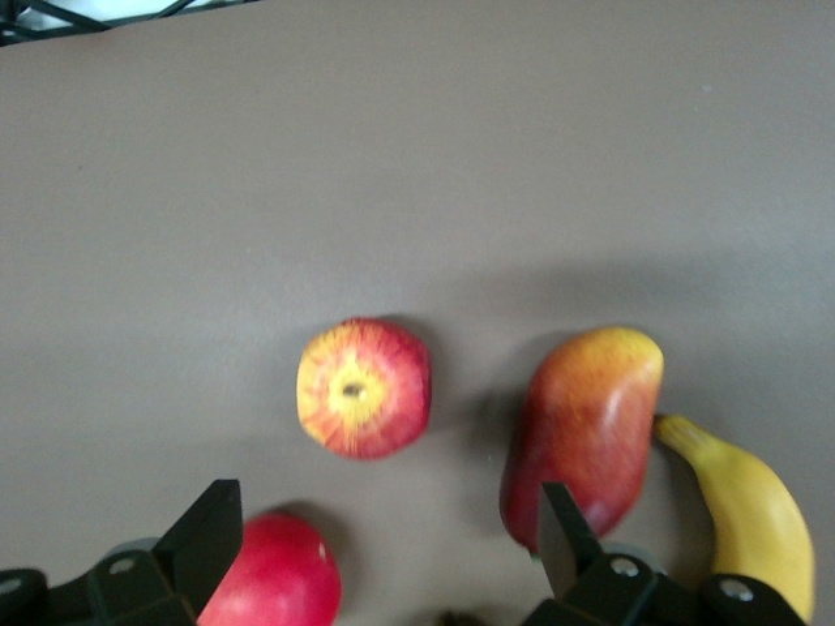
<question>Does shifting the gripper leftward increase its distance from the apple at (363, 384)? Reply YES or NO.</question>
<answer>NO.</answer>
<question>Please indicate whether the gripper jaws are to the right or left of the yellow banana in the image.</question>
<answer>Left.</answer>
<question>With the plain pink-red round fruit at (282, 581) fixed, is moving the gripper to the right what it would take to align them? Reply YES or NO.</question>
<answer>NO.</answer>
<question>Should the gripper go down or up in the frame to widen its gap from the plain pink-red round fruit at (282, 581)?</question>
<answer>Up.</answer>
<question>Would advancing the gripper 12 centimeters along its pointing direction carry the fingertips beyond the point level with the plain pink-red round fruit at (282, 581)? Reply YES or NO.</question>
<answer>YES.</answer>
<question>If the robot picked up the apple, which way would it have to carry it in the image to reach the plain pink-red round fruit at (282, 581), down or up?</question>
<answer>Down.</answer>
